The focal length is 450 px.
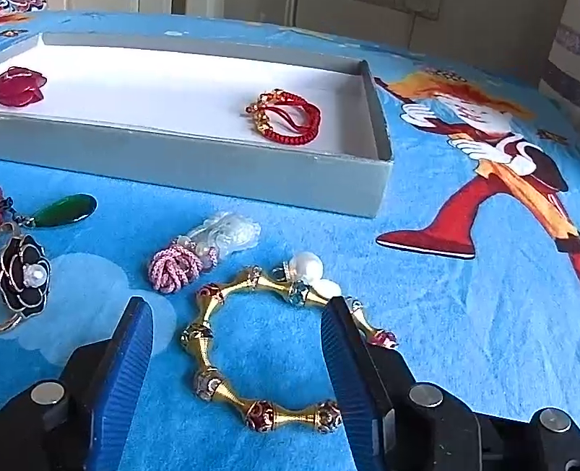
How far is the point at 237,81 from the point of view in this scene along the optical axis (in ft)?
1.09

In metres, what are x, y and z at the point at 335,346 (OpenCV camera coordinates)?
(0.012, 0.028, 0.110)

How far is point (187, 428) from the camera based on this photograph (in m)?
0.12

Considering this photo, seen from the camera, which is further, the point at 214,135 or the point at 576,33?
the point at 576,33

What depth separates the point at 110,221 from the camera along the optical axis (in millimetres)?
194

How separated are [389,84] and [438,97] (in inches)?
1.93

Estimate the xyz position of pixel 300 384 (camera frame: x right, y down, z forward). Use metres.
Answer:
(0.004, 0.050, 0.143)

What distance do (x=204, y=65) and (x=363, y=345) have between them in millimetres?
302

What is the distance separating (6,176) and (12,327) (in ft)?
0.37

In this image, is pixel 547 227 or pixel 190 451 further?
pixel 547 227

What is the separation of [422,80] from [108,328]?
0.40 metres

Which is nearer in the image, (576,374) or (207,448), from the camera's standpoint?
(207,448)

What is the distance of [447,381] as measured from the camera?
151 millimetres

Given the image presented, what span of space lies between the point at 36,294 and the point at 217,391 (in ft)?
0.24

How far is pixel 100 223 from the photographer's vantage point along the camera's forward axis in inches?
7.53

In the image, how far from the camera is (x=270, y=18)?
85.6cm

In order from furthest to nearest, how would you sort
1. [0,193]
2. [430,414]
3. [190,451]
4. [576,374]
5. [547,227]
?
[547,227] > [0,193] > [576,374] > [190,451] > [430,414]

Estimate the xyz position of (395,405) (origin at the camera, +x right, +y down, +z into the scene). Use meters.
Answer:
(0.021, 0.032, 0.079)

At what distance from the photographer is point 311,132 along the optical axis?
27.3 cm

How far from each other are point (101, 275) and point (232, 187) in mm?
79

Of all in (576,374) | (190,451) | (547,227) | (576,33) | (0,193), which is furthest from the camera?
(576,33)

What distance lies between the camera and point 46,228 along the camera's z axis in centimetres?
18.3

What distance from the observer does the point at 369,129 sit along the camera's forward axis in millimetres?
273
